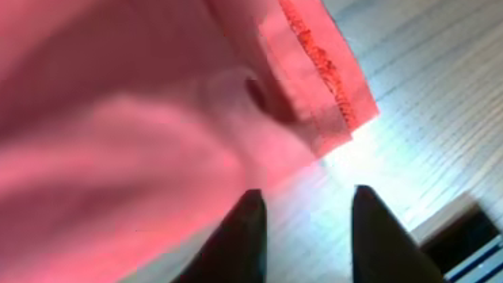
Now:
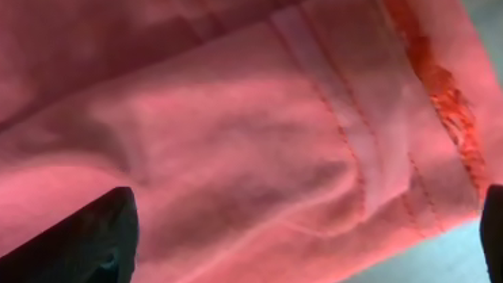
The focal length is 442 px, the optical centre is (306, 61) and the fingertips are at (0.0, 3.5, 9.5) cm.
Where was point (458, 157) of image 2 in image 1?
[335, 104]
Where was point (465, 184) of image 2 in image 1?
[340, 120]
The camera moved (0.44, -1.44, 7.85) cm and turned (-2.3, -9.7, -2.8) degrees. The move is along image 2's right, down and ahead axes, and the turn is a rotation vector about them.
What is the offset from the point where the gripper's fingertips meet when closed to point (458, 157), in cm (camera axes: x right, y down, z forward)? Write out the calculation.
Same point in image 1: (335, 104)
Lens distortion: small
Without the rotation = (335, 104) rotated by (2.3, 9.7, 2.8) degrees = (410, 90)
Shift in y = 90 − 157 = -67 px
Pixels from centre = 90 − 61 = 29 px
Depth = (focal length × move down − pixels from centre × move ahead) ÷ shift = (442 × (-1.44) − 29 × 7.85) ÷ (-67) = (-636.48 − 227.65) ÷ (-67) = -864.13 ÷ (-67) = 12.9 cm
Right of the camera = (x − centre x) × depth ÷ focal length = (458 − 306) × 12.9 ÷ 442 = 4.4 cm
Down from the camera = (y − centre y) × depth ÷ focal length = (157 − 61) × 12.9 ÷ 442 = 2.8 cm
From the fingertips = (right, down, depth) − fingertips = (4.4, 2.8, 12.9) − (0.0, 3.5, 9.5) = (4.4, -0.7, 3.4) cm
Between the fingers? no
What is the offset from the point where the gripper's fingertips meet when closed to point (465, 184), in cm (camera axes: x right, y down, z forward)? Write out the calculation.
Same point in image 1: (340, 120)
Lens distortion: small
Without the rotation = (340, 120) rotated by (2.3, 9.7, 2.8) degrees = (414, 107)
Shift in y = 107 − 184 = -77 px
Pixels from centre = 107 − 61 = 46 px
Depth = (focal length × move down − pixels from centre × move ahead) ÷ shift = (442 × (-1.44) − 46 × 7.85) ÷ (-77) = (-636.48 − 361.1) ÷ (-77) = -997.58 ÷ (-77) = 13.0 cm
Right of the camera = (x − centre x) × depth ÷ focal length = (465 − 306) × 13.0 ÷ 442 = 4.7 cm
Down from the camera = (y − centre y) × depth ÷ focal length = (184 − 61) × 13.0 ÷ 442 = 3.6 cm
From the fingertips = (right, down, depth) − fingertips = (4.7, 3.6, 13.0) − (0.0, 3.5, 9.5) = (4.7, 0.1, 3.5) cm
Between the fingers? no
